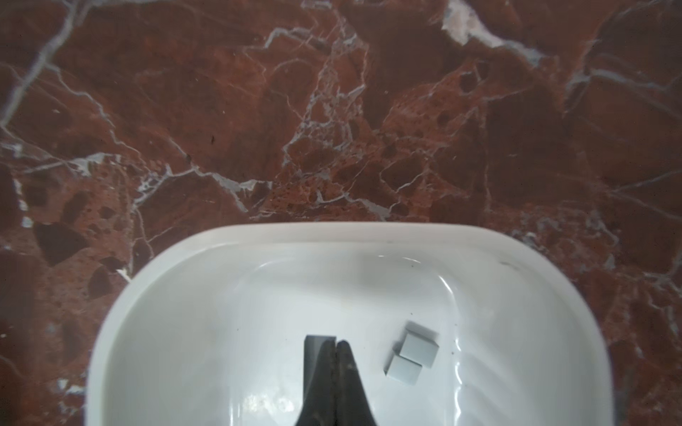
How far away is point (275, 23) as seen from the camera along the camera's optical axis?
143 millimetres

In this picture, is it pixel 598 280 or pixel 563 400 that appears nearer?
pixel 563 400

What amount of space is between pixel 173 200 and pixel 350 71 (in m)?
0.126

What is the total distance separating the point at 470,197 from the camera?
142mm

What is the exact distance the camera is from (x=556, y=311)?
0.255 ft

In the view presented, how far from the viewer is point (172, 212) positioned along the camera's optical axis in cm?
14.0

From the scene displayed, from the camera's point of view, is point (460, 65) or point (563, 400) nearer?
point (563, 400)

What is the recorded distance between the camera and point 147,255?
140 millimetres

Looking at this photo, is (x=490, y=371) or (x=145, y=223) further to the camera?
(x=145, y=223)

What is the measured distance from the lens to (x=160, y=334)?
9.0 centimetres

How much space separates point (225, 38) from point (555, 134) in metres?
0.204

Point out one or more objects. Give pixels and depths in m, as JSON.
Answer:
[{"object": "small flat grey metal staples", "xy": [413, 354], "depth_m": 0.131}]

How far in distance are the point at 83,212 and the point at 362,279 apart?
0.166 m

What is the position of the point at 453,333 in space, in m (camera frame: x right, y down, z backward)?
(0.068, 0.062, -0.133)

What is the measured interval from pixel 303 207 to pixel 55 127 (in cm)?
15.1

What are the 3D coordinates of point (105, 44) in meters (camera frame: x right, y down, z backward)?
(-0.133, -0.094, -0.141)

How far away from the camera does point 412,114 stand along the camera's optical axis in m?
0.143

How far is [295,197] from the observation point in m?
0.141
